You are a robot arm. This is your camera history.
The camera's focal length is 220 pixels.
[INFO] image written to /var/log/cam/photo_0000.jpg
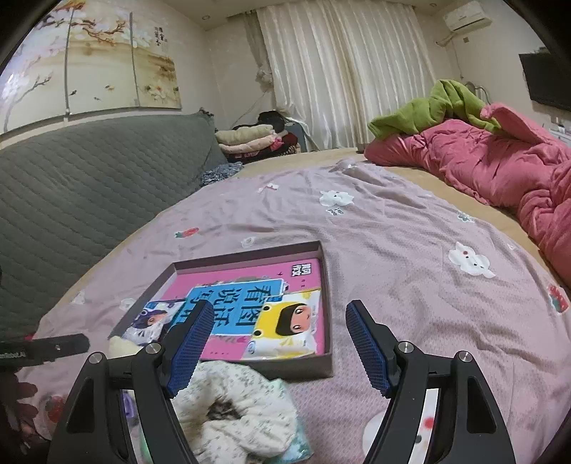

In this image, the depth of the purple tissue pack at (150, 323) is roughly 0.26 m.
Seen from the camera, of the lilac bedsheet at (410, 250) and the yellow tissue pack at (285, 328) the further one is the lilac bedsheet.
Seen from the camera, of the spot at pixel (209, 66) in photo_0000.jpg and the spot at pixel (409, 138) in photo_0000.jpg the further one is the spot at pixel (209, 66) in photo_0000.jpg.
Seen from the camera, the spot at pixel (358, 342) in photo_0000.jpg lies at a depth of 0.09 m.
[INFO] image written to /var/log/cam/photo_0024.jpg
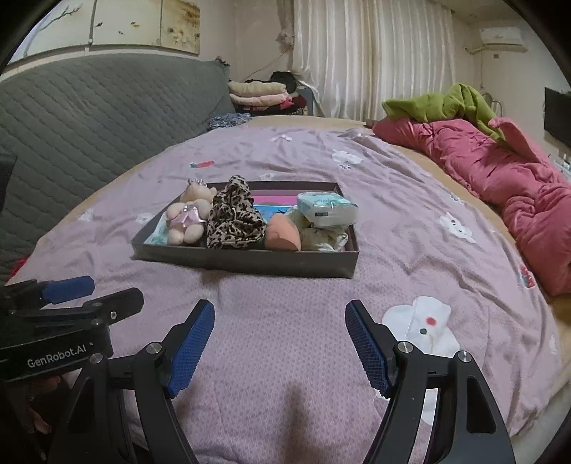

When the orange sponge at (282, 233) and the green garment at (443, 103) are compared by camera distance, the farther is the green garment.
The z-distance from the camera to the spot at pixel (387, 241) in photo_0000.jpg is 0.36 m.
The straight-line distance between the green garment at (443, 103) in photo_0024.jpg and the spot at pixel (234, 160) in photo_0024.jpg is 1.01 m.
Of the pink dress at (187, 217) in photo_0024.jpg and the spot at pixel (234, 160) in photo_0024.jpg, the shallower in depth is the pink dress at (187, 217) in photo_0024.jpg.
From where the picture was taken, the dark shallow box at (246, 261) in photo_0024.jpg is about 0.25 m away.
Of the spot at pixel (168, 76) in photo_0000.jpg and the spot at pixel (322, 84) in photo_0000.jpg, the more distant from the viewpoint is the spot at pixel (322, 84) in photo_0000.jpg.
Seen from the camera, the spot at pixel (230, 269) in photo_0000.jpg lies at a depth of 0.40 m.
